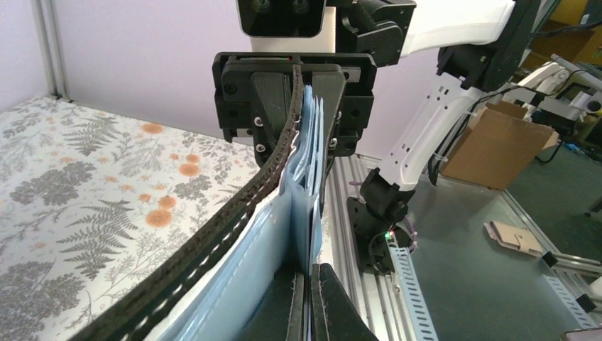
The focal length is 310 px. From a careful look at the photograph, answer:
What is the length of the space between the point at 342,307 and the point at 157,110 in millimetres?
856

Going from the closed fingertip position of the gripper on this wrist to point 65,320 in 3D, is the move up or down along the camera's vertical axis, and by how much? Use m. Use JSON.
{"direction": "down", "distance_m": 0.149}

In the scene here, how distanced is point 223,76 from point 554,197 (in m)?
3.43

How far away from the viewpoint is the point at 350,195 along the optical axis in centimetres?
73.4

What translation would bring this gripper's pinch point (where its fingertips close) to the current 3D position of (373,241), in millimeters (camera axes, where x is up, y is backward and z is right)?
(-106, -504, 138)

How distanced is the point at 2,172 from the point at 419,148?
0.70 m

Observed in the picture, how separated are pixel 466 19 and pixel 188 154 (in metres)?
0.58

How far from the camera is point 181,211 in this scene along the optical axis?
1.817 feet

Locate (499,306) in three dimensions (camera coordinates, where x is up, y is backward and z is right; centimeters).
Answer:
(-26.1, -58.1, 37.7)

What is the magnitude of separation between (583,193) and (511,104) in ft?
10.12

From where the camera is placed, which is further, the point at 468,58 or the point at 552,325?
the point at 552,325

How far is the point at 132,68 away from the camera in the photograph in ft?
2.44

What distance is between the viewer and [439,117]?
0.46 metres

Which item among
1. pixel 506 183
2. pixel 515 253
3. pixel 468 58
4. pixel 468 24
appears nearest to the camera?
pixel 468 24

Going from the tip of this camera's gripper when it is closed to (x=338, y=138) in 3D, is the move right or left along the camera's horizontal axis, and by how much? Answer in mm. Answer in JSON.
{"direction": "right", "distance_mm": 23}

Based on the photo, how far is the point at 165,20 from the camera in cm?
68.4

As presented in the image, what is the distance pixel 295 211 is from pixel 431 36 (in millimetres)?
306

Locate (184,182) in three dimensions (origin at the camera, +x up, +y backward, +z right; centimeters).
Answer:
(-2.5, -61.6, -23.6)

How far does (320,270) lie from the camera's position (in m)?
0.08

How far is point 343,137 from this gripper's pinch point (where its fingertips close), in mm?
133

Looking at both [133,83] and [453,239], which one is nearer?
[453,239]

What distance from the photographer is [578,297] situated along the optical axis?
0.65m

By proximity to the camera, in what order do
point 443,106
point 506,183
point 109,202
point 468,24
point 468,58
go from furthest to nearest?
point 506,183
point 109,202
point 443,106
point 468,58
point 468,24

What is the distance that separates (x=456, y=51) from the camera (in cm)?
42.6

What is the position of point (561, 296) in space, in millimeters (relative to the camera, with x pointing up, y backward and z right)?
(-272, -652, 556)

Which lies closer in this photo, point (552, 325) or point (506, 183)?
point (552, 325)

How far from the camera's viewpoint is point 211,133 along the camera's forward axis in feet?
2.78
